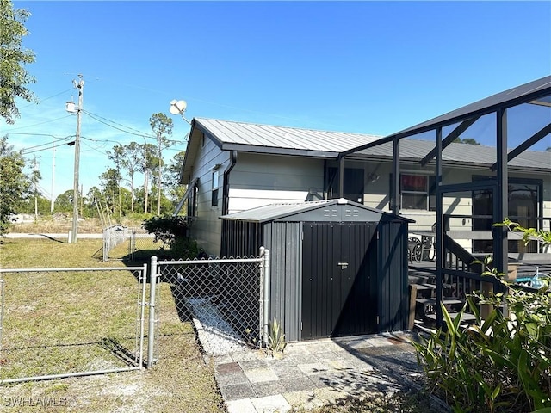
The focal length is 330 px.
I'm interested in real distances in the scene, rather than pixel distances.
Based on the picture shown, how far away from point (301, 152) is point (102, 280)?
6.22 metres

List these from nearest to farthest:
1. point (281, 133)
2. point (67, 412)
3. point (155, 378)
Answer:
point (67, 412), point (155, 378), point (281, 133)

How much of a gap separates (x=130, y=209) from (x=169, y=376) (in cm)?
4171

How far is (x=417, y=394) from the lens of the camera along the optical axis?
317 centimetres

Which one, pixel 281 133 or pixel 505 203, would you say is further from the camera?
pixel 281 133

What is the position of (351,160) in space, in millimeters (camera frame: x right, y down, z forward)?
(1682, -1017, 7312)

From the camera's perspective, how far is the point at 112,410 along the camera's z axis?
2795 mm

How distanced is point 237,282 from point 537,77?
577 centimetres

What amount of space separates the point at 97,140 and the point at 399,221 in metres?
24.2

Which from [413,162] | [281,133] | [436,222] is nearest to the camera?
[436,222]

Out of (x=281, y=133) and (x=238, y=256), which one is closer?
(x=238, y=256)

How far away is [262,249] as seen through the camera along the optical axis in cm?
432

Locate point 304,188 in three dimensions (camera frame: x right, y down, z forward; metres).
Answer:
(0.66, -0.40, 7.56)

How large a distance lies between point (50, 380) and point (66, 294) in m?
4.51

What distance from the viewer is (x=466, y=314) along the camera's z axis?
5.04m

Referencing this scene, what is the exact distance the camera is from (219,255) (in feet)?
25.7

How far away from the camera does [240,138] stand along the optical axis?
714 cm

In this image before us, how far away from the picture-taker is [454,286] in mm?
5082

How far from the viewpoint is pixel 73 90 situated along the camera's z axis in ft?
57.4

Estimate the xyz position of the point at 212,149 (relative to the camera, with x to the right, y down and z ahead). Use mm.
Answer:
(-1667, -1508, 8727)

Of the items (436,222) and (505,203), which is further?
(436,222)

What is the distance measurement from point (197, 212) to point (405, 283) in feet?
25.9

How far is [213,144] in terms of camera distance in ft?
28.3
